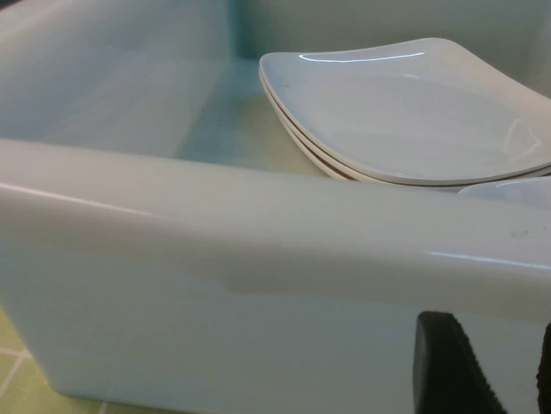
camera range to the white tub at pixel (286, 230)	10 centimeters
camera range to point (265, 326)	14 centimeters
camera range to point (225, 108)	47 centimeters
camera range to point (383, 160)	36 centimeters
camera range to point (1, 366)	24 centimeters
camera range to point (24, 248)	14 centimeters
